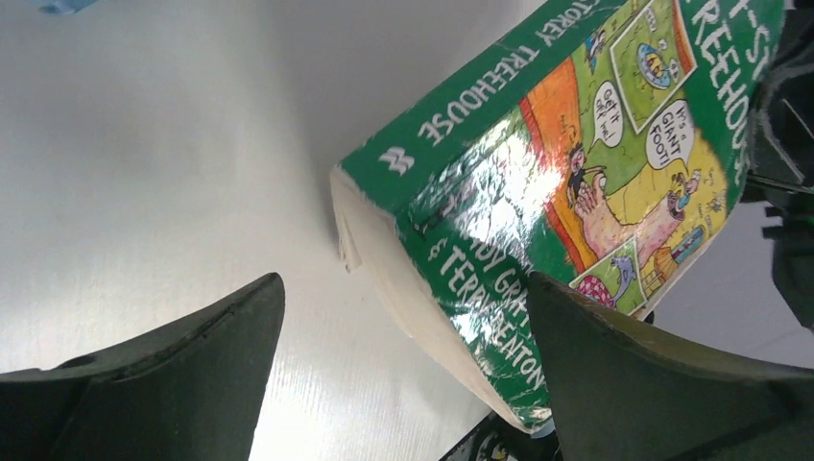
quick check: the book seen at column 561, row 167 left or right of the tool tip right
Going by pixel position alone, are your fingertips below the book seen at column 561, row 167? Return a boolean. true
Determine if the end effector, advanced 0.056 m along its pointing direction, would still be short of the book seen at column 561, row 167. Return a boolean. false
